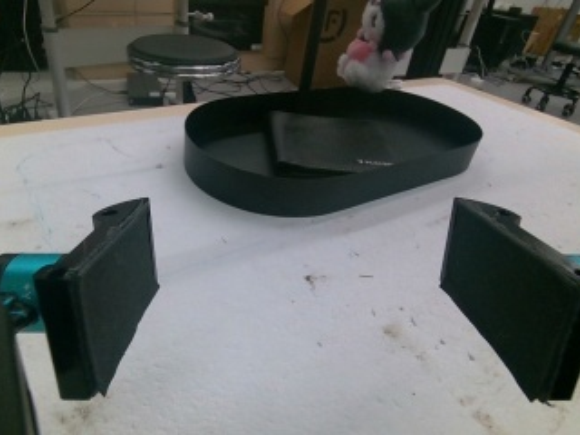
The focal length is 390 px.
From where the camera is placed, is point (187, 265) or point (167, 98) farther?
point (167, 98)

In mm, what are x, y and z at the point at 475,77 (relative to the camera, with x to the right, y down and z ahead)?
(1649, -1254, 3600)

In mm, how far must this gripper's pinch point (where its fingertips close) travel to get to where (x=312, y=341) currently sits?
93

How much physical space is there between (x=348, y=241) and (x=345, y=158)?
91 mm

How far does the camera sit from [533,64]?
12.652ft

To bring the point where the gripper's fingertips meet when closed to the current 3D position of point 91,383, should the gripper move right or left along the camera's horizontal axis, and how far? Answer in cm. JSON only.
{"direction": "left", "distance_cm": 4.0}

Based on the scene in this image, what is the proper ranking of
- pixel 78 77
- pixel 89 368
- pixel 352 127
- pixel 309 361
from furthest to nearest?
pixel 78 77 > pixel 352 127 > pixel 309 361 > pixel 89 368

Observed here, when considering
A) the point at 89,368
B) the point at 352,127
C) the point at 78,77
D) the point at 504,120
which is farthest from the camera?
the point at 78,77

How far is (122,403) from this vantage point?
0.150m

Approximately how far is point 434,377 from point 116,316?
0.154m

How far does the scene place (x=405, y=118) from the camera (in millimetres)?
446

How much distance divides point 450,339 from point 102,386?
0.585 ft

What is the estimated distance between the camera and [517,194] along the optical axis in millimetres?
366

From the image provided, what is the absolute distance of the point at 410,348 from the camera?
19.5 cm

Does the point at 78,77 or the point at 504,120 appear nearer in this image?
the point at 504,120

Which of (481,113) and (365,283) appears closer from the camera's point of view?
(365,283)

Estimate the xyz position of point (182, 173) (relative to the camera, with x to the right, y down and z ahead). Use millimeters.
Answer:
(-84, -34, 299)

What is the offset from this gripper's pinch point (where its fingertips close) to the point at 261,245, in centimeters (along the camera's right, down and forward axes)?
(-2.0, 1.1, 12.9)

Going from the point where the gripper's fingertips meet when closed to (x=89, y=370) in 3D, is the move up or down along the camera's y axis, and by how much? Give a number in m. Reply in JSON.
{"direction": "down", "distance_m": 0.022}

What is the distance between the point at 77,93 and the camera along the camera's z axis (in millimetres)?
1873

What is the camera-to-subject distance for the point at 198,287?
20.6cm

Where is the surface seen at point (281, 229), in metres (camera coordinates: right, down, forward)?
(-0.006, 0.008, 0.259)

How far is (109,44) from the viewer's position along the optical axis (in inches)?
58.68

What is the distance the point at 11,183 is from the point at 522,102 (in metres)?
3.735

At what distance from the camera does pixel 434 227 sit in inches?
11.56

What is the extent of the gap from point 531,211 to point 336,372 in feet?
0.847

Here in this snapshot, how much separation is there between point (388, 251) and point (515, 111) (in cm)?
45.4
